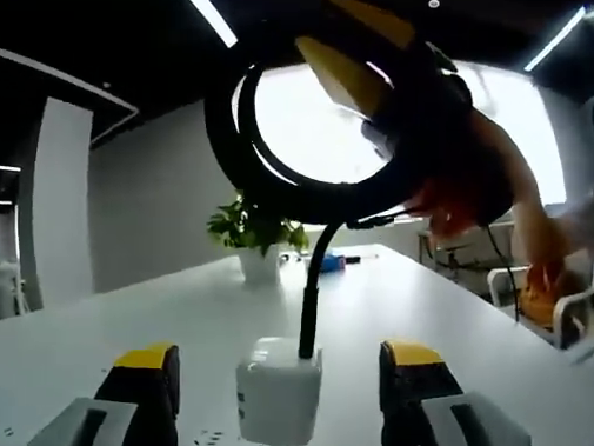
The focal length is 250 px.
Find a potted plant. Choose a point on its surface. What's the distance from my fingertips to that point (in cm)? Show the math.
Where the fingertips would meet: pixel (269, 327), depth ≈ 12.4 cm
Potted plant: pixel (247, 230), depth ≈ 82.1 cm
Ahead = object depth − fingertip depth = 82.1 − 12.4 = 69.7 cm
Right of the fingertips ≈ -8.5 cm
Down from the fingertips ≈ -5.7 cm
Distance = √(ahead² + right² + down²) = √(69.7² + (-8.5)² + (-5.7)²) = 70.4 cm
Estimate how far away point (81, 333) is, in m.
0.371
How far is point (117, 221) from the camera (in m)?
2.523
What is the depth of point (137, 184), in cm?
248.6
